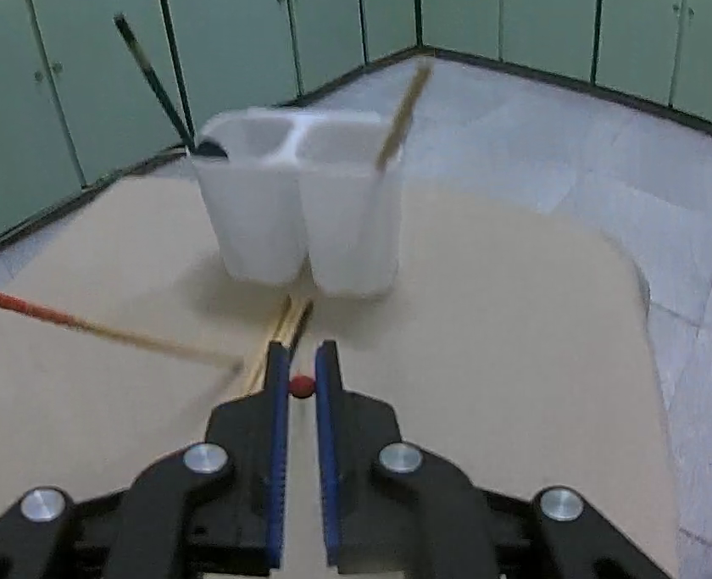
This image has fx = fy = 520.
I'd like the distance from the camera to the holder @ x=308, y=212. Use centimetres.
35.9 centimetres
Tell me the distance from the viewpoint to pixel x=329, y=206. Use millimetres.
349 millimetres
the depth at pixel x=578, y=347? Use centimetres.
35.6 centimetres
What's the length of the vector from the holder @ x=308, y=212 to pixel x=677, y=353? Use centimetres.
96.7 centimetres
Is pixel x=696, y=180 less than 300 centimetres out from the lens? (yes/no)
yes
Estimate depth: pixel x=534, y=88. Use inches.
81.5 inches
